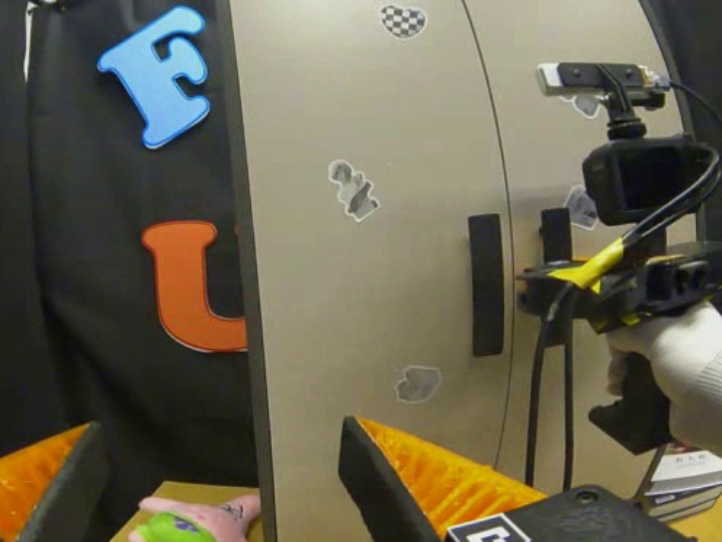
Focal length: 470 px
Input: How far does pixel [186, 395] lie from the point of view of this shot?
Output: Approximately 96.3 cm.
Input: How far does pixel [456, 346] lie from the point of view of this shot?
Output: Approximately 46.6 cm.
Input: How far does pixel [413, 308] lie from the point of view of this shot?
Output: Approximately 45.6 cm.
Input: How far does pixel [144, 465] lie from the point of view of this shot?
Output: Approximately 97.7 cm.
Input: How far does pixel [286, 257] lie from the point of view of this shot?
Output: Approximately 43.9 cm.
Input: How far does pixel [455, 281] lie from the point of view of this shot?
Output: Approximately 45.6 cm.
